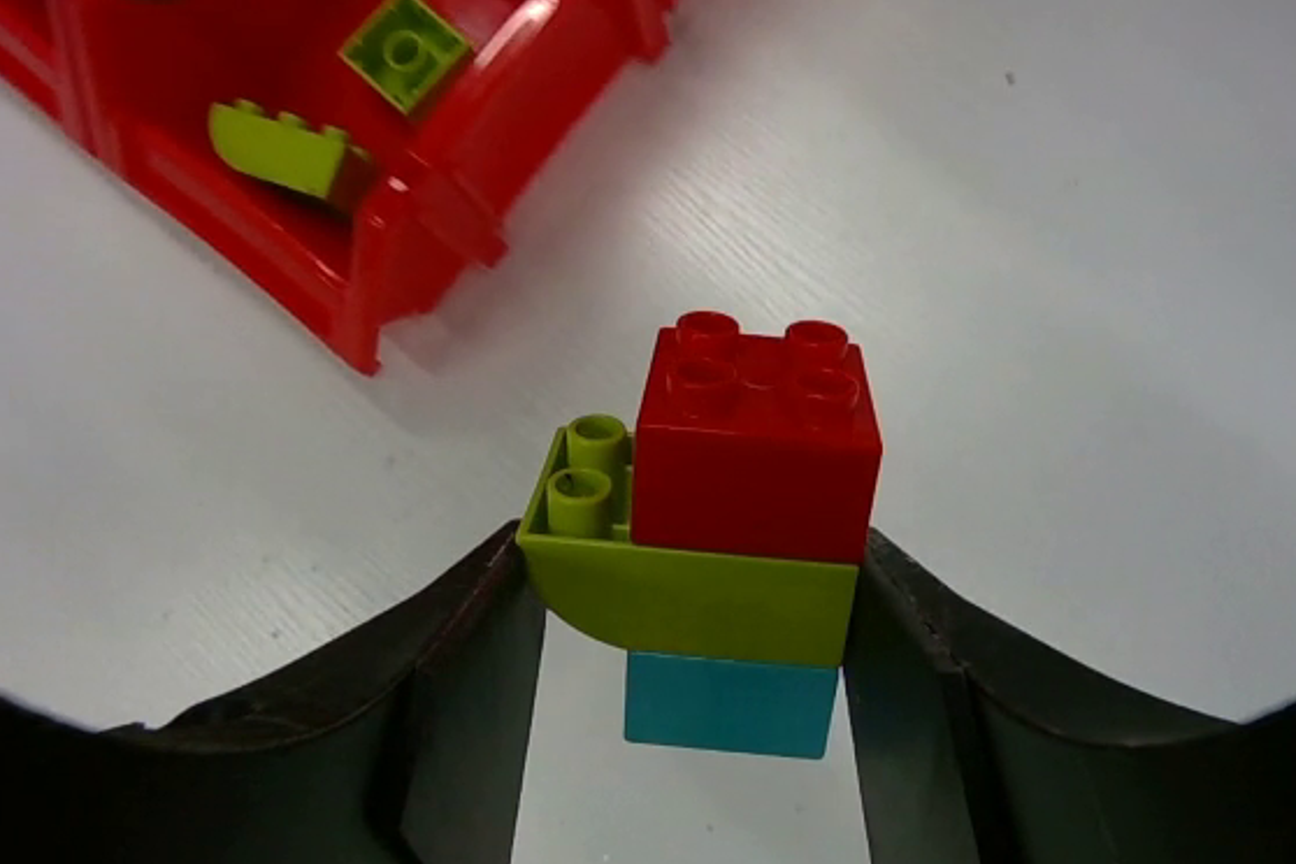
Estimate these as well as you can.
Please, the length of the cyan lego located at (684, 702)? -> Approximately 32 mm
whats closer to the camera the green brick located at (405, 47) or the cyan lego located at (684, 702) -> The cyan lego
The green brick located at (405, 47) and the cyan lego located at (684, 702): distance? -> Approximately 250 mm
